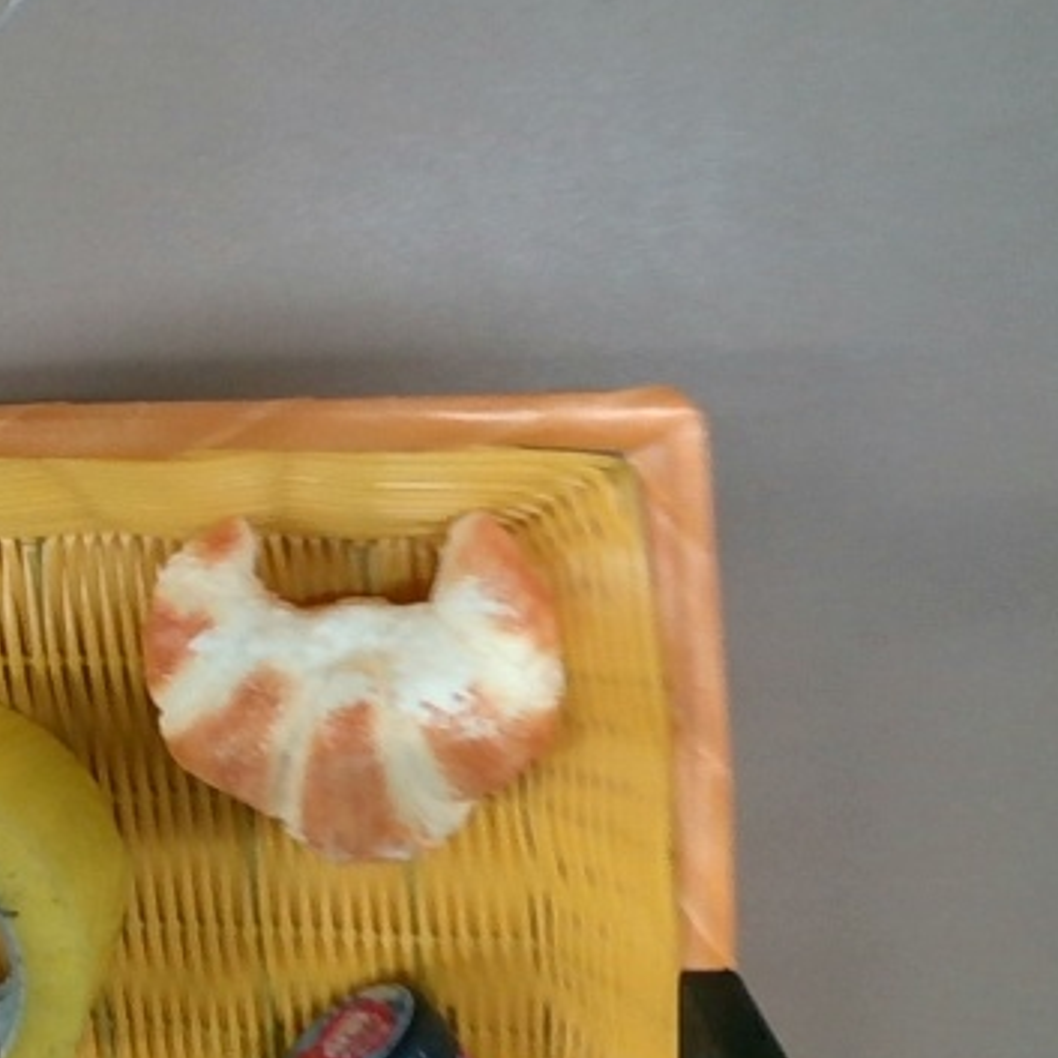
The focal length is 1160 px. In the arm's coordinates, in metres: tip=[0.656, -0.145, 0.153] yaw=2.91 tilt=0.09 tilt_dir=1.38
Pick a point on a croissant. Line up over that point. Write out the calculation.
Croissant: pixel (361, 720)
Spot straight below the gripper: (363, 747)
Gap right in the image ≈ 0.000 m
Gap up in the image ≈ 0.005 m
Image right, in the arm's axes = (cos(yaw), sin(yaw)) = (cos(2.91), sin(2.91)) = (-0.973, 0.230)
Image up, in the arm's axes = (-sin(yaw), cos(yaw)) = (-0.230, -0.973)
Move = gap right · image right + gap up · image up = 0.000 · (-0.973, 0.230) + 0.005 · (-0.230, -0.973) = (-0.001, -0.005) m
New position = tip + move = (0.656, -0.145) + (-0.001, -0.005) = (0.655, -0.150) m
Length of the move = √((-0.001)² + (-0.005)²) = 0.005 m
Lined up to begin with (within 0.02 m)? 0.005 < 0.02, so yes
